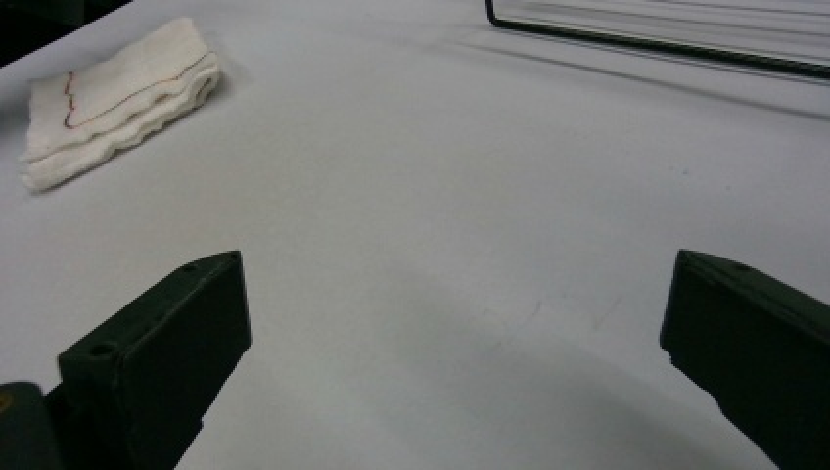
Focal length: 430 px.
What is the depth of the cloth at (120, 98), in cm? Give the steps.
True span: about 13.8 cm
Edges: (27, 142), (214, 55)
Span in pixels = sqrt((214 - 27)^2 + (142 - 55)^2) = 206 px
Depth = focal length * true span / span in pixels = 430 * 13.8 / 206 = 28.8 cm
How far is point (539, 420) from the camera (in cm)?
11.9
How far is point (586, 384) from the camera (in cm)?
12.2
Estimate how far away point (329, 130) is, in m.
0.24
